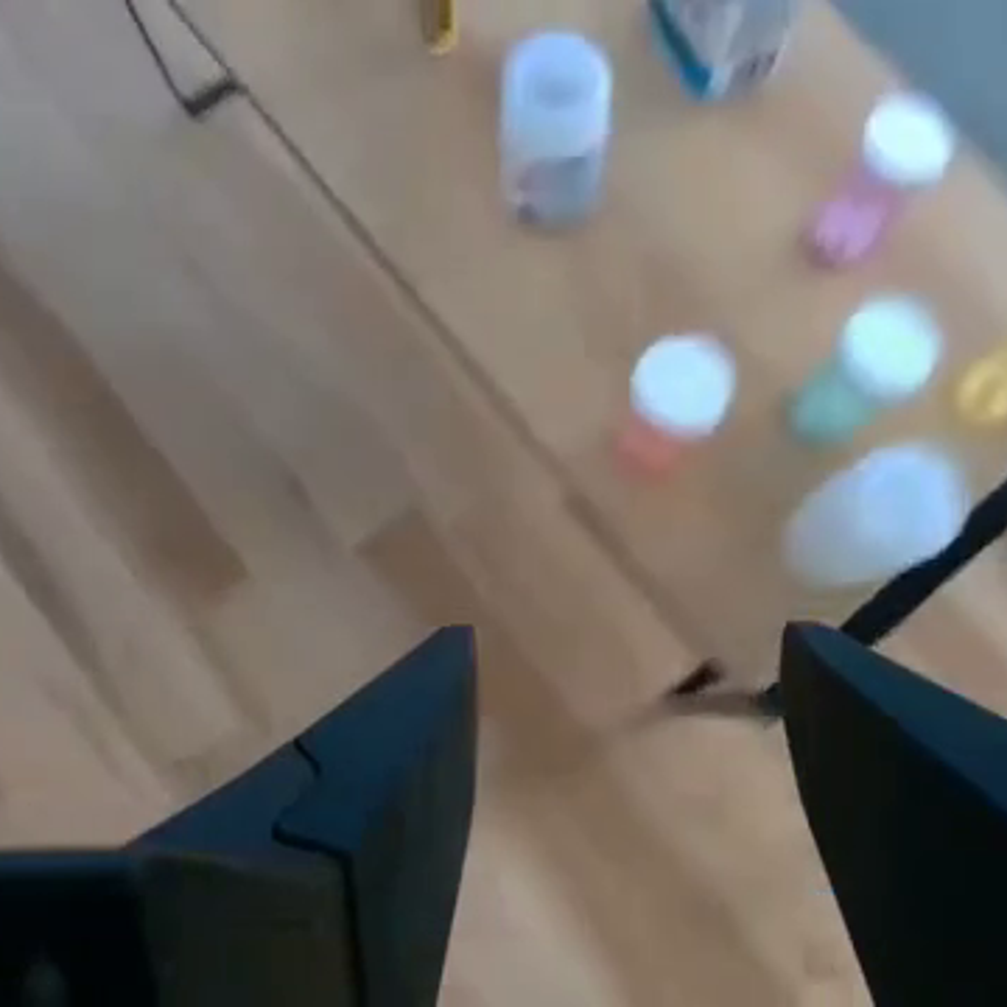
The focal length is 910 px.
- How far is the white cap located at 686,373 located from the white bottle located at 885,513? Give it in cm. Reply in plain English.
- The distance from the white cap located at 686,373 to the white bottle located at 885,513 is 6.5 cm.
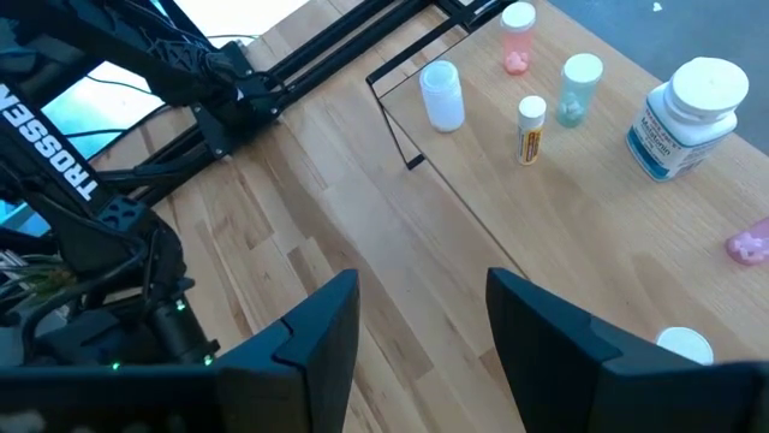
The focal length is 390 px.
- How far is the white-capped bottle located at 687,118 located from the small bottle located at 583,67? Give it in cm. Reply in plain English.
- The distance from the white-capped bottle located at 687,118 to the small bottle located at 583,67 is 7.9 cm.
